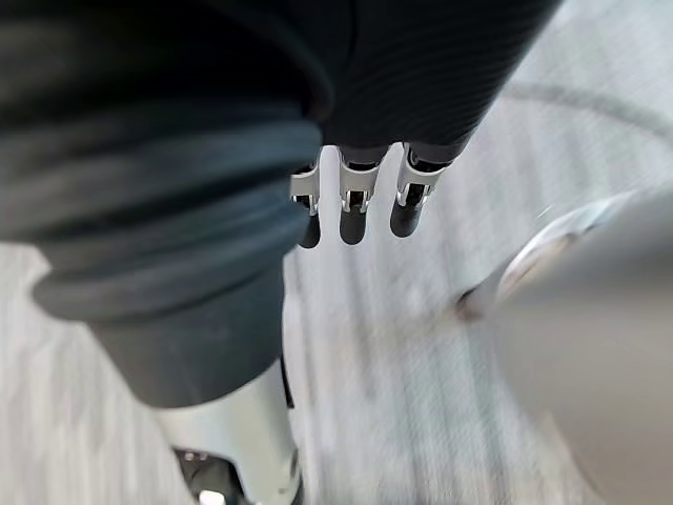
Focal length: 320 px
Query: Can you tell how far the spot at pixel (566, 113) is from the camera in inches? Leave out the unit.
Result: 19.1
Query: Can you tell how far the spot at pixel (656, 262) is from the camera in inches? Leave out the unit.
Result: 6.5
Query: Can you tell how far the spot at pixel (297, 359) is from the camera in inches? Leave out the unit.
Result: 25.6
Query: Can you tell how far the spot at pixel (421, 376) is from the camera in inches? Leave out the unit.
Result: 22.0
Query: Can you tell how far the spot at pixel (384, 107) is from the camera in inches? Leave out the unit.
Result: 2.9
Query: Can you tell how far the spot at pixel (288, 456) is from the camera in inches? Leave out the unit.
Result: 3.4
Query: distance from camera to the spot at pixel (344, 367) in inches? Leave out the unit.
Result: 24.1
